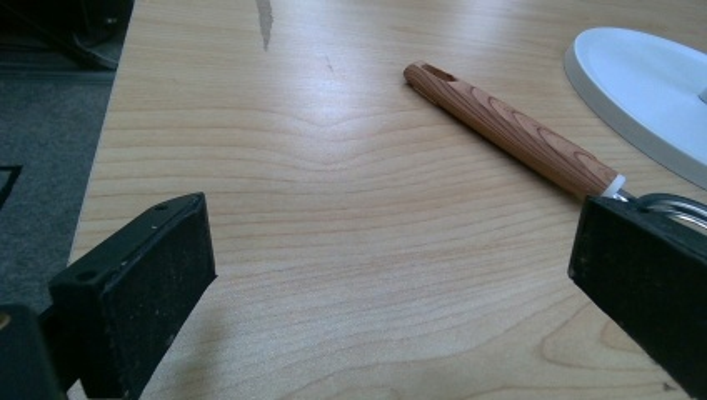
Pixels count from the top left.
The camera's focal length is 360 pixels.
1. Estimate the distance from the camera to the wooden-handled scoop seen at 519,135.
0.18 m
2. Which of pixel 347,42 or pixel 335,330 is the shorter distance from the camera?
Pixel 335,330
3. Estimate depth: the table seen at 350,250.
0.13 m
4. How far does the camera sit from pixel 60,90?
1.04 m
5. Can you see whether pixel 305,234 or pixel 602,135 is farther from the camera?
Pixel 602,135
